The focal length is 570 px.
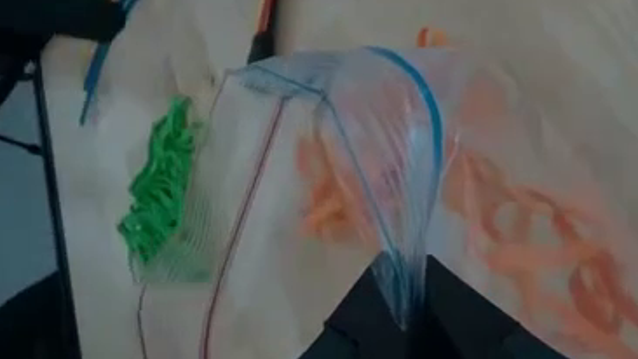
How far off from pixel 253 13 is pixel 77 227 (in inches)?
10.81

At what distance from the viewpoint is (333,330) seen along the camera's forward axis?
73mm

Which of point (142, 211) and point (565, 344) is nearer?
point (565, 344)

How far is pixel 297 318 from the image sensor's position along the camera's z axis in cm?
35.1

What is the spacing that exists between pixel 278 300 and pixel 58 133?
14.48 inches

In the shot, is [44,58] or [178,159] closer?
[178,159]

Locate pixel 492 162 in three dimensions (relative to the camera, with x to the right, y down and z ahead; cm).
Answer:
(8.8, -0.8, 28.3)

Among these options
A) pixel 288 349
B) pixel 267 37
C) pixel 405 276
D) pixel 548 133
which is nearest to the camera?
pixel 405 276

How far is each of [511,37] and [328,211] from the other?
14.6cm

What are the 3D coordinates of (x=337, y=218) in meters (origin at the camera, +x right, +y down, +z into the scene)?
(0.012, 0.024, 0.343)

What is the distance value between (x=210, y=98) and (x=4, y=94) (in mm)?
407

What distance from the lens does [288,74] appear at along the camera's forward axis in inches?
15.51

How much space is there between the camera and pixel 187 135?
0.450 metres

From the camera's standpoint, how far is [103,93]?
0.558m

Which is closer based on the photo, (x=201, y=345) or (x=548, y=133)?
(x=548, y=133)

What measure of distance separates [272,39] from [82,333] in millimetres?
313

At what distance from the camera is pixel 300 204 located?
1.198ft

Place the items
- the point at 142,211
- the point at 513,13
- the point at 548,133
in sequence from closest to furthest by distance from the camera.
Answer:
the point at 548,133, the point at 513,13, the point at 142,211

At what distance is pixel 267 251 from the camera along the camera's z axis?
37.9cm

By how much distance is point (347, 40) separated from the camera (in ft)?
1.190

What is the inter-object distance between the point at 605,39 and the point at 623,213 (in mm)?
82

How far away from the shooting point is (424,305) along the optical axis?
84 mm

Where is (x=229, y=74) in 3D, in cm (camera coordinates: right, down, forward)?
(-6.8, -8.0, 43.6)
